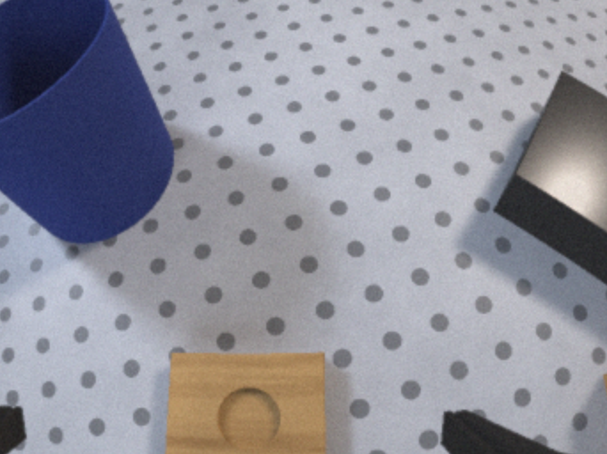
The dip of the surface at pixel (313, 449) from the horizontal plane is 0 deg.
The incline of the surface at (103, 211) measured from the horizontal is 89 deg.
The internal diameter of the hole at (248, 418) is 2.4 cm.
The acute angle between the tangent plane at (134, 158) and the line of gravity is 1 deg.
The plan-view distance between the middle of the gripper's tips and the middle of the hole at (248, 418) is 1.0 cm.
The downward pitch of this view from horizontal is 64 deg.
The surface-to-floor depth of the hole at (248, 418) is 0.4 cm.
